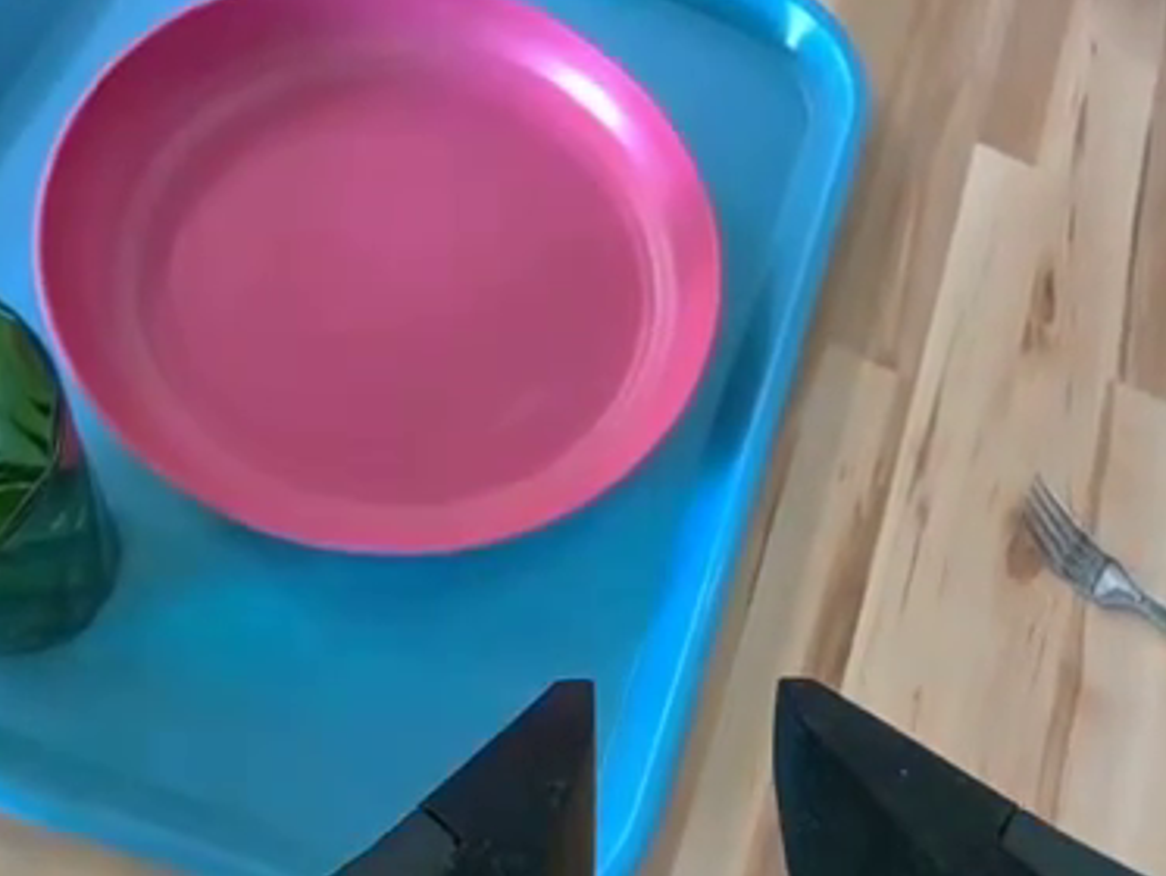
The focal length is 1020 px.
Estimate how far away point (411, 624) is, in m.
0.372
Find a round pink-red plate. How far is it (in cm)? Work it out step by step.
Pixel: (386, 258)
Edge pixels: (39, 267), (717, 267)
Apparent span = 717 - 39 = 678 px
True span ≈ 24.7 cm
Depth = focal length · true span / apparent span = 1020 · 24.7 / 678 = 37.2 cm
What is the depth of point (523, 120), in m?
0.429
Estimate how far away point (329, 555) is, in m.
0.373
